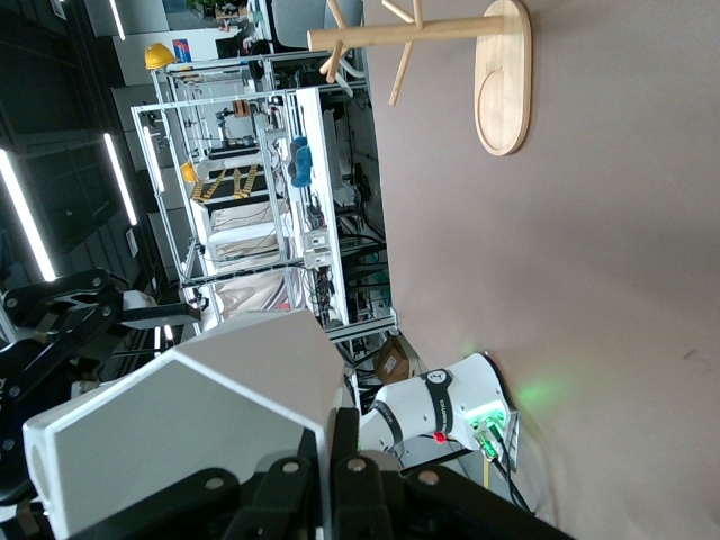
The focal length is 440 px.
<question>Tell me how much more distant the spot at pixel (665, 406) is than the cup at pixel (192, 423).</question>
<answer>33.3 centimeters</answer>
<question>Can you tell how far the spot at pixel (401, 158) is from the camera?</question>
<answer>120.1 centimeters</answer>
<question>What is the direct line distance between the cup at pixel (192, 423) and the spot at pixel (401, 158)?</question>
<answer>111.0 centimeters</answer>
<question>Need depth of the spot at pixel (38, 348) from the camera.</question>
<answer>23.5 centimeters</answer>
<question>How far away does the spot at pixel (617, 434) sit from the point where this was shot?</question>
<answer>59.2 centimeters</answer>
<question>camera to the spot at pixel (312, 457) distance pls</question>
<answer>12.6 centimeters</answer>
